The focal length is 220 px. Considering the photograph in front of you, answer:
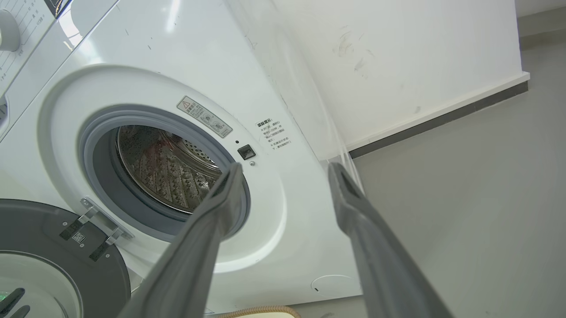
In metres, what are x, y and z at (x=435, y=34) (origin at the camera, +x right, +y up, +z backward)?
(0.521, 0.414, -0.719)

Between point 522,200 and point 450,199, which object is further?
point 450,199

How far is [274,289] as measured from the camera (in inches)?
21.92

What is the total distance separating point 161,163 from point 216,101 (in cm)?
52.0

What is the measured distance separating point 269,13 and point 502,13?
2.579 feet

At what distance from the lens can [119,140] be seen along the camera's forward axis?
48.4 centimetres

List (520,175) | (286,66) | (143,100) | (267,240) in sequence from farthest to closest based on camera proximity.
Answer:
(520,175) > (267,240) > (286,66) > (143,100)

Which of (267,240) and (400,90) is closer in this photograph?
(267,240)

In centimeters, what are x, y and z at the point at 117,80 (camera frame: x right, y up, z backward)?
(-23.8, 11.1, -31.1)

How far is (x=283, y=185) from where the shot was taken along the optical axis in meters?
0.357

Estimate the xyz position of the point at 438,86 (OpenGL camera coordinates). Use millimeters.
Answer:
(585, 263, -797)

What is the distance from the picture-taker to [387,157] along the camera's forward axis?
2.969 feet

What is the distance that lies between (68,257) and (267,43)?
0.575m

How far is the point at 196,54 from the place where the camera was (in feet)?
0.858

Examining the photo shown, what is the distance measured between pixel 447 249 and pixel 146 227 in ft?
2.403

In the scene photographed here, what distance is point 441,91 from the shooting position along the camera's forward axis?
0.803m

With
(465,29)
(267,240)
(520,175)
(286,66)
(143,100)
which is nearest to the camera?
(143,100)

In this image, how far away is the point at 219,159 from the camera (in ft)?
1.198

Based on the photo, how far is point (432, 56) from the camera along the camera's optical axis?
0.752 m

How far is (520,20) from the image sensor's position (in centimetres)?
66.4

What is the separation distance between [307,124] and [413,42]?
0.661 m

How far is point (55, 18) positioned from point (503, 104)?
123.1cm

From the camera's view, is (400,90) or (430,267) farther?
(400,90)
